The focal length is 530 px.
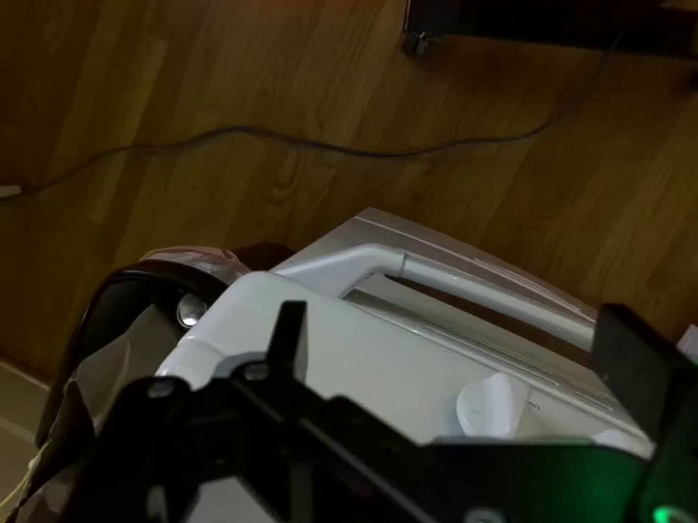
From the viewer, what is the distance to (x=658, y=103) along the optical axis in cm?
102.3

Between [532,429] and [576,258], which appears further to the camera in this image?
[576,258]

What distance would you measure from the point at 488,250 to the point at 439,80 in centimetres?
35.8

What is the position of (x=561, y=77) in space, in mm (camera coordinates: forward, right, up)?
(1028, 408, 354)

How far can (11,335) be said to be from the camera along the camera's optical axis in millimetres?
1303

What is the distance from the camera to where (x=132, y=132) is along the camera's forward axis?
1157 millimetres

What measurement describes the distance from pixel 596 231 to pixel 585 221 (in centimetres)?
3.0

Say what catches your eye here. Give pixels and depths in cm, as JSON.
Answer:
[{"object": "oven handle", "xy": [496, 290], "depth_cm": 38.0}]

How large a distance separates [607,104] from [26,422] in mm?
1417

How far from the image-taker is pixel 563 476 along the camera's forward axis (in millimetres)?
88

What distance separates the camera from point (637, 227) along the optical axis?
106.6 centimetres

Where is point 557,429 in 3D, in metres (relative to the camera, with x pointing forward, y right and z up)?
(0.313, 0.122, -0.099)

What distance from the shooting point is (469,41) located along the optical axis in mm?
1032

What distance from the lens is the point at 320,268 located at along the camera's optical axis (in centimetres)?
37.8

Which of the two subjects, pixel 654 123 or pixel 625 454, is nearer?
pixel 625 454

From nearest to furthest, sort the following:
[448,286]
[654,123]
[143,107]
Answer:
1. [448,286]
2. [654,123]
3. [143,107]

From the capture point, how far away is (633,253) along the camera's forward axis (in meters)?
1.074

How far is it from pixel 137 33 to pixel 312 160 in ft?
1.490
